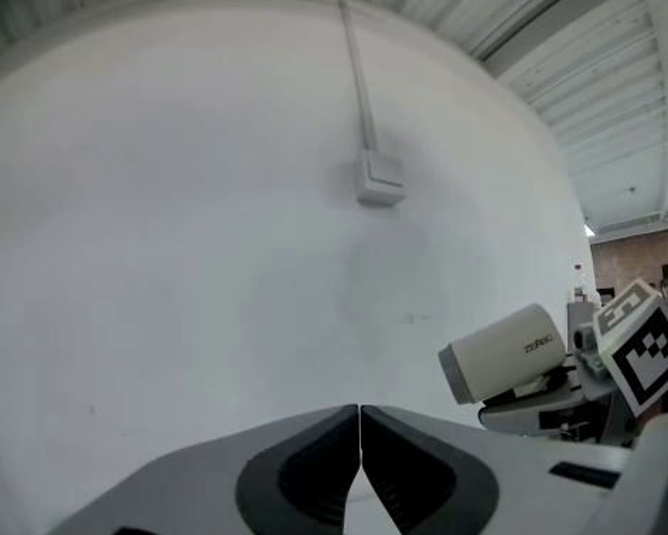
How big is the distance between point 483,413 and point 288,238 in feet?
1.106

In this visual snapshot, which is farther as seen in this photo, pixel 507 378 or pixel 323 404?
pixel 323 404

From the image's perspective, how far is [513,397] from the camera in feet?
0.432

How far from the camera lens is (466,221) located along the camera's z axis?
0.468 m

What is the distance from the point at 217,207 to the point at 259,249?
3.79 inches

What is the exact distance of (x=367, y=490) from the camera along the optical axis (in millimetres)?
274

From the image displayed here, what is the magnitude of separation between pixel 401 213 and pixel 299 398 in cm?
38.0

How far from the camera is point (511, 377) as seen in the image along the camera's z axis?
0.127m

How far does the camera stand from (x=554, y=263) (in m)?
0.618

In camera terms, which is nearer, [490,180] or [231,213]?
[231,213]

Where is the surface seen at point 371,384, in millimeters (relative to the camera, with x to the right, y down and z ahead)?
(60, 196, 320)

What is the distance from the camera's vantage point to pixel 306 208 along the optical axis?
356mm

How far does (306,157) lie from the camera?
37.7 centimetres

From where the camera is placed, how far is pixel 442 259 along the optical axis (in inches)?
16.46

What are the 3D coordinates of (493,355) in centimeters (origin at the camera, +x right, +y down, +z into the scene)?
(13.2, 7.1, 13.8)

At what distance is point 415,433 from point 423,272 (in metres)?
0.369

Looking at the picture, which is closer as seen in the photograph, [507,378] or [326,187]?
[507,378]

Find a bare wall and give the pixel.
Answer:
(166, 222)
